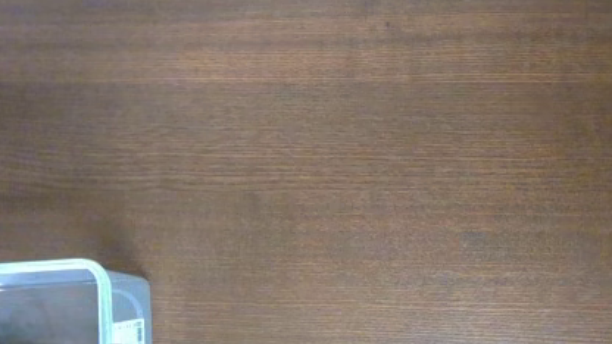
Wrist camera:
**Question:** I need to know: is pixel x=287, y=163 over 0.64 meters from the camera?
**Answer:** no

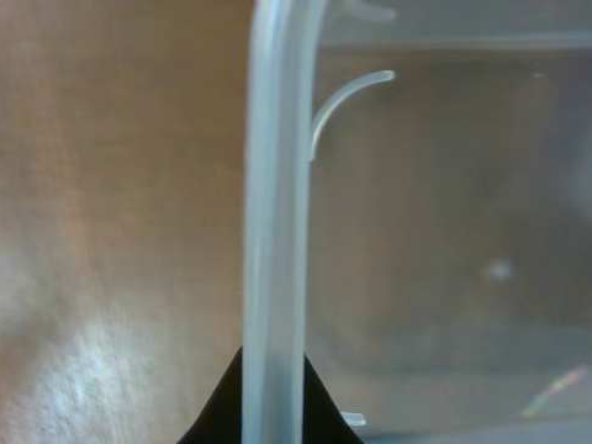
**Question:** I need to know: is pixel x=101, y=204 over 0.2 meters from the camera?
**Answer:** no

